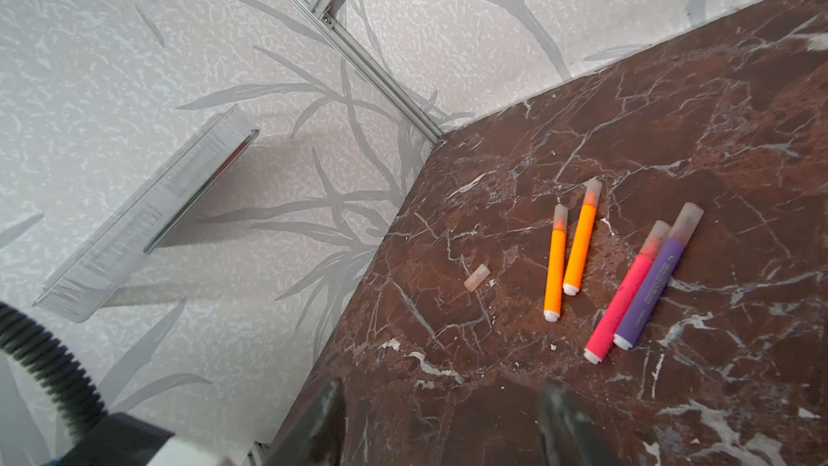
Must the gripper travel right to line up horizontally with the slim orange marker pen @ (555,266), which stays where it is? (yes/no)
yes

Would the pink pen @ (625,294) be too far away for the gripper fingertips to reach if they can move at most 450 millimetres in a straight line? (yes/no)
no

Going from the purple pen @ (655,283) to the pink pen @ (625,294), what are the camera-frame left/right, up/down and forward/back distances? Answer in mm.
left 19 millimetres, down 12 millimetres, forward 11 millimetres

